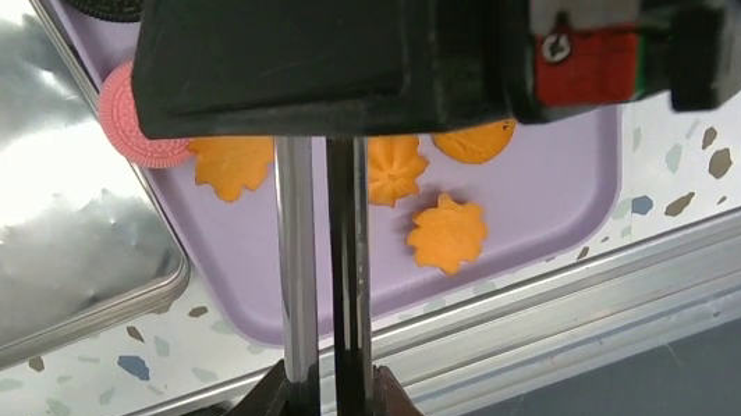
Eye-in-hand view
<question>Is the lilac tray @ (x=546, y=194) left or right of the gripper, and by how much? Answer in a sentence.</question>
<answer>Centering the tool tip on the lilac tray @ (x=546, y=194) calls for a sideways translation of 107 mm to the right.</answer>
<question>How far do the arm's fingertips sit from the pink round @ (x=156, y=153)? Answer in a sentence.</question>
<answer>The distance from the fingertips to the pink round @ (x=156, y=153) is 134 mm.</answer>
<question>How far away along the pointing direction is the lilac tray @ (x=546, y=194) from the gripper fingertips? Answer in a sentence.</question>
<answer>Ignoring sideways offset, the lilac tray @ (x=546, y=194) is ahead of the fingertips along the approach axis by 149 mm.</answer>
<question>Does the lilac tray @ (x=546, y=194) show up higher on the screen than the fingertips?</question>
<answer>Yes.</answer>
